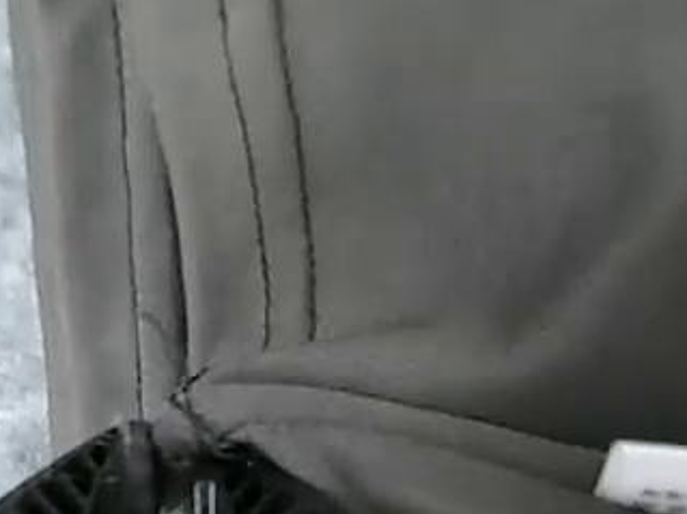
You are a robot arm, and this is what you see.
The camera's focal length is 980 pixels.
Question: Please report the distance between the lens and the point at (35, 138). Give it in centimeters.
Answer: It's about 12.6 centimeters away.

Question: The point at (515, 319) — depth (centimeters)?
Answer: Its depth is about 13.6 centimeters.

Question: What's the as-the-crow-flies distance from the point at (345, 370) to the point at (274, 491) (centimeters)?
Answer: I'd say 2.8 centimeters.

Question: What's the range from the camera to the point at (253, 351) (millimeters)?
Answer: Maybe 135 millimeters.

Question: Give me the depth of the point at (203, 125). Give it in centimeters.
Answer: The point at (203, 125) sits about 12.7 centimeters away.

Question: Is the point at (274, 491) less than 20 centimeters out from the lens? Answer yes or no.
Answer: Yes

